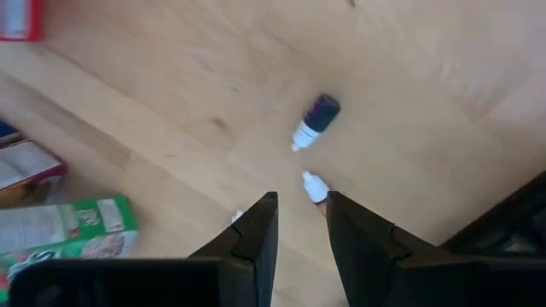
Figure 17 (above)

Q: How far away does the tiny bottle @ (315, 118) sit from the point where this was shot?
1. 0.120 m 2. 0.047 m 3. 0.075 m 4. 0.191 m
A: 4. 0.191 m
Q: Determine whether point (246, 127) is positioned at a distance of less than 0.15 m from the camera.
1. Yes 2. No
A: 2. No
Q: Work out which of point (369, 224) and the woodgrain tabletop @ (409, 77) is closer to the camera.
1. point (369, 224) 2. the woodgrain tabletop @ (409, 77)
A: 1. point (369, 224)
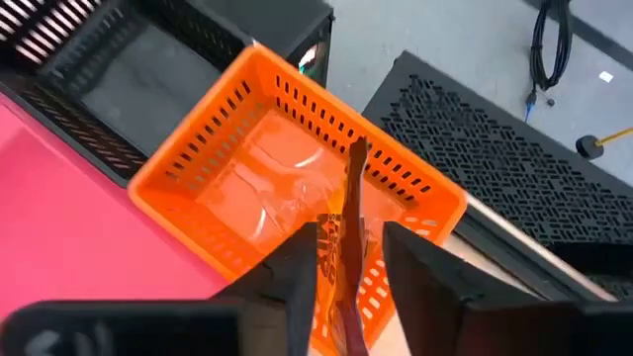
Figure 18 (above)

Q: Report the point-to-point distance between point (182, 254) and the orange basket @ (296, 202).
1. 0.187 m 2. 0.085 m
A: 2. 0.085 m
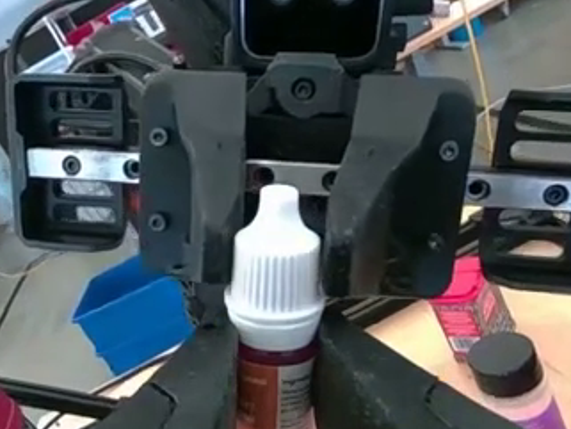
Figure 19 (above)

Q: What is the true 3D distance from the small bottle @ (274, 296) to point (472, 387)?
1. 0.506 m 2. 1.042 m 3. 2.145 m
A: 1. 0.506 m
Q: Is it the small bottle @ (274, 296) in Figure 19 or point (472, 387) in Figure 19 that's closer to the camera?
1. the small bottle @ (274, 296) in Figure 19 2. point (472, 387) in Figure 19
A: 1. the small bottle @ (274, 296) in Figure 19
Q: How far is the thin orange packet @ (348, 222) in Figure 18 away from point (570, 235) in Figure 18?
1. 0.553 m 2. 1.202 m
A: 1. 0.553 m
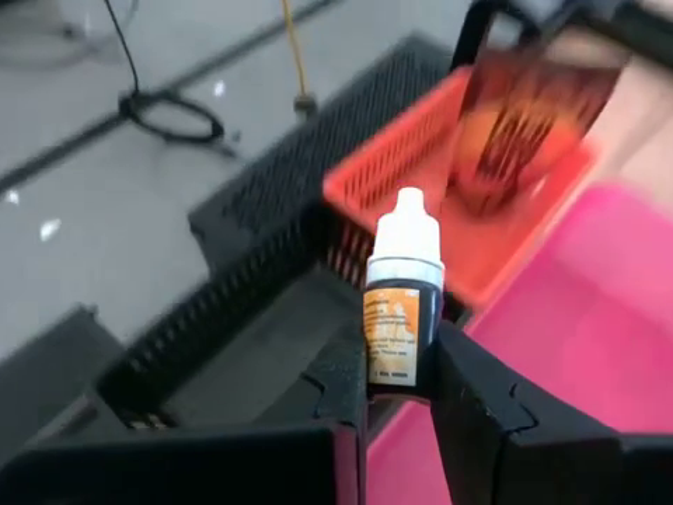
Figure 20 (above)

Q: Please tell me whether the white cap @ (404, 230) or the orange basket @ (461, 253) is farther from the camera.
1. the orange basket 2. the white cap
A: 1. the orange basket
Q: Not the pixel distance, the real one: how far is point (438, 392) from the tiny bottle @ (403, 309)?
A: 0.018 m.
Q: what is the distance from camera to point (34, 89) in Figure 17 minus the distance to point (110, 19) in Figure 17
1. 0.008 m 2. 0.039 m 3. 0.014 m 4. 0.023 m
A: 2. 0.039 m
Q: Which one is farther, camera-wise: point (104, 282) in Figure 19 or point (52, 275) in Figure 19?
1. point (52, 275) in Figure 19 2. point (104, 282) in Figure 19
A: 1. point (52, 275) in Figure 19
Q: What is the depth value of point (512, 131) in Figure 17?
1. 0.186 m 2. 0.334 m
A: 1. 0.186 m
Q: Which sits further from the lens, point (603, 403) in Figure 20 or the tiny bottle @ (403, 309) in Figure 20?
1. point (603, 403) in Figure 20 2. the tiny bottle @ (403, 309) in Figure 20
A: 1. point (603, 403) in Figure 20
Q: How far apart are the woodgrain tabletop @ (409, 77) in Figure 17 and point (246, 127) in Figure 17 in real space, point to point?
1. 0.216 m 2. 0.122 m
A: 2. 0.122 m
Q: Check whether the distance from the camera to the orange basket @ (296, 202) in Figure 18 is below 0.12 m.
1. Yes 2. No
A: 2. No
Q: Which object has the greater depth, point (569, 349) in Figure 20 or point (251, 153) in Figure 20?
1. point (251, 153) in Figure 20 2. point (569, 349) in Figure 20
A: 1. point (251, 153) in Figure 20
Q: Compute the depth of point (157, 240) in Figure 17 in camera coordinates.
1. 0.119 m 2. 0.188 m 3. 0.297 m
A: 3. 0.297 m
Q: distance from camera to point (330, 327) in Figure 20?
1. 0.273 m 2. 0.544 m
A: 1. 0.273 m
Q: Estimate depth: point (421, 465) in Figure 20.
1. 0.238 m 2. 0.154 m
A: 1. 0.238 m
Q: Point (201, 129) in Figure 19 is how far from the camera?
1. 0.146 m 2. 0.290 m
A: 1. 0.146 m
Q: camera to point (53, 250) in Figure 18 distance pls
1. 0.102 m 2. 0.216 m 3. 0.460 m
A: 2. 0.216 m
